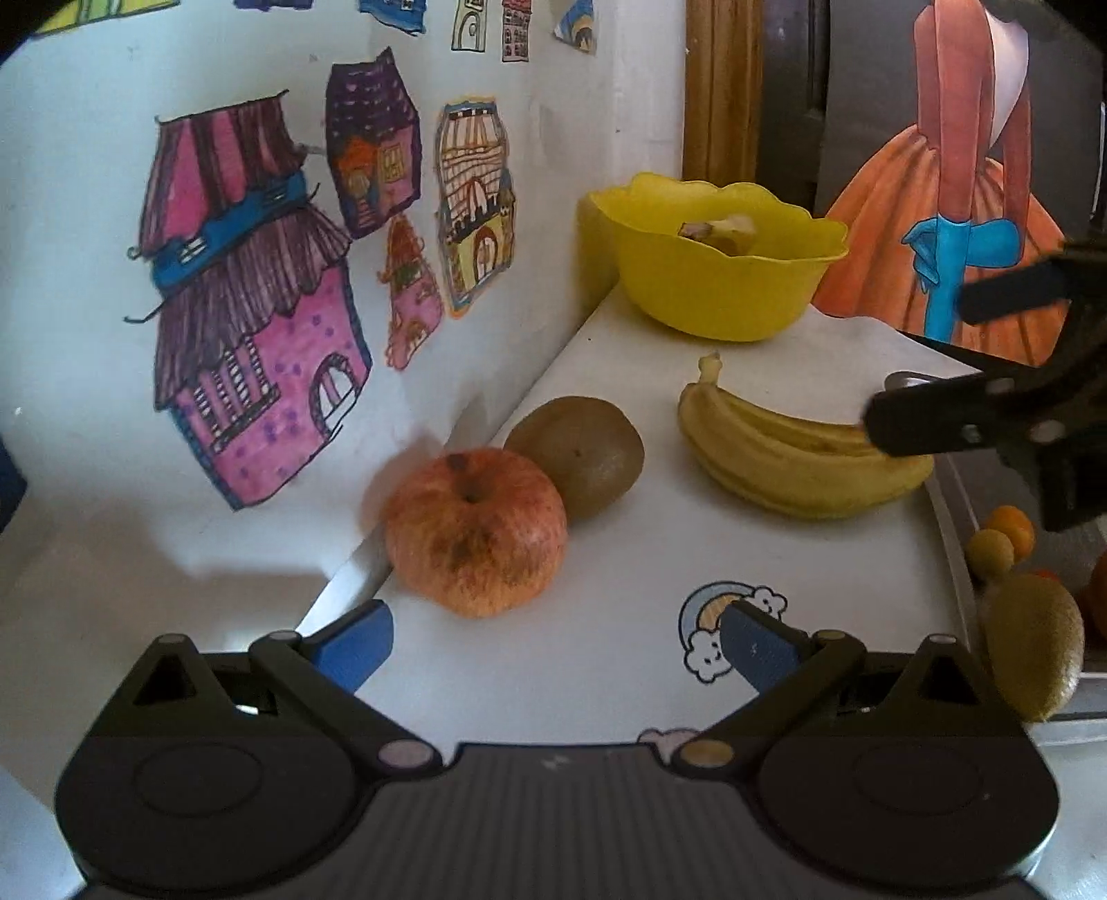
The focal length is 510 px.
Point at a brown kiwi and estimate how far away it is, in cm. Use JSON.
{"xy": [578, 454], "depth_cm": 22.0}
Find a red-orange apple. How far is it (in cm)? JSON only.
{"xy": [478, 530], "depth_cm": 16.6}
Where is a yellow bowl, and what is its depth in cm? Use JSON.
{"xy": [713, 267], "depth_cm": 31.7}
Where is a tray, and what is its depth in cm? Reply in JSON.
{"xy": [959, 554], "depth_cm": 20.0}
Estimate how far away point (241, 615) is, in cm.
12.7
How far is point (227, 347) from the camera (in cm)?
11.3
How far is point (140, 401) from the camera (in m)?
0.09
